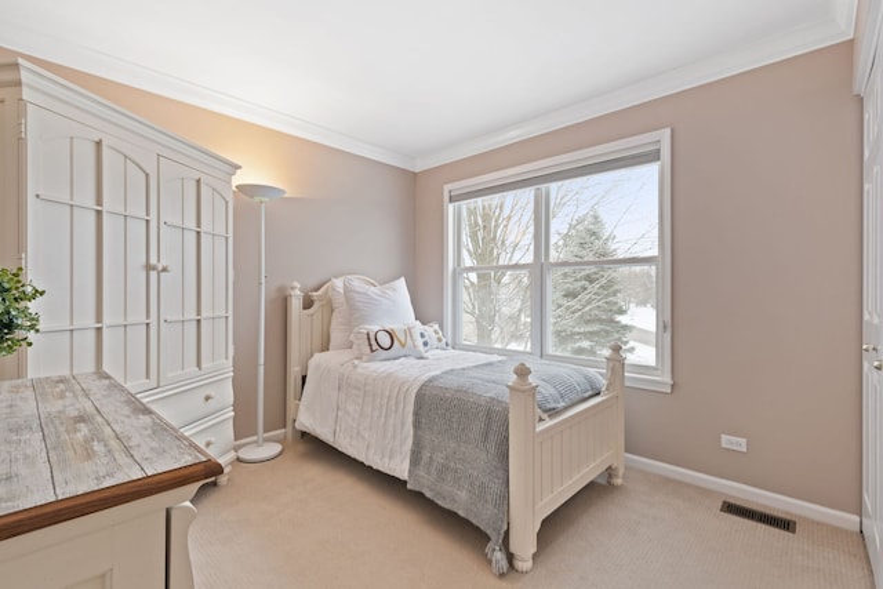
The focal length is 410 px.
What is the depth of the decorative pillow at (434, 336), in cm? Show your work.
Endpoints: (424, 345), (450, 346)
Actual size ≈ 20.5 cm
Apparent size = √((450 − 424)² + (346 − 345)²) = 26 px
Distance = focal length × actual size ÷ apparent size = 410 × 20.5 ÷ 26 = 323.3 cm
